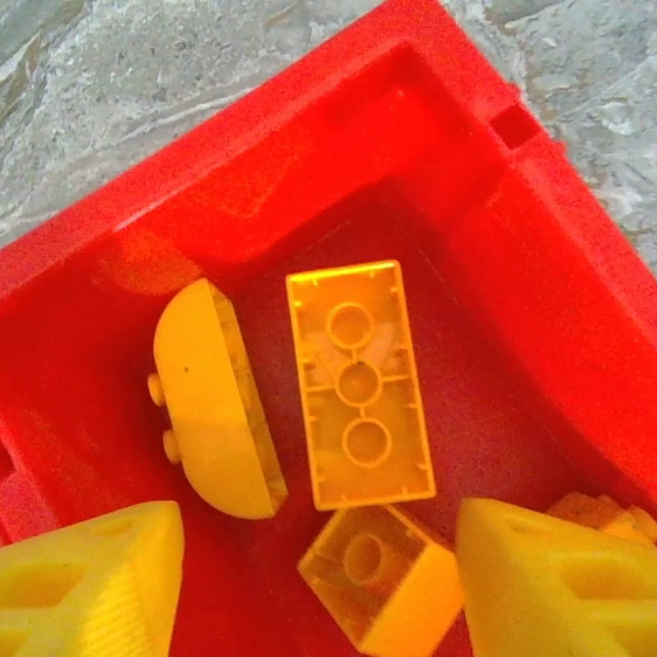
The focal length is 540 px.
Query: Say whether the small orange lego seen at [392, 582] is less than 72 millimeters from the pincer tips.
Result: Yes.
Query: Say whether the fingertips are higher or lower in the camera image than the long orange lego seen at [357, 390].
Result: Lower.
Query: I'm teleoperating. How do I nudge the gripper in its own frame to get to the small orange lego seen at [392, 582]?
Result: Right by 19 millimeters, down by 41 millimeters and forward by 23 millimeters.
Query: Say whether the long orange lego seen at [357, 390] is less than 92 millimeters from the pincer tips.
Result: Yes.
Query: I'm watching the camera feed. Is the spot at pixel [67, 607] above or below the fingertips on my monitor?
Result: Below.
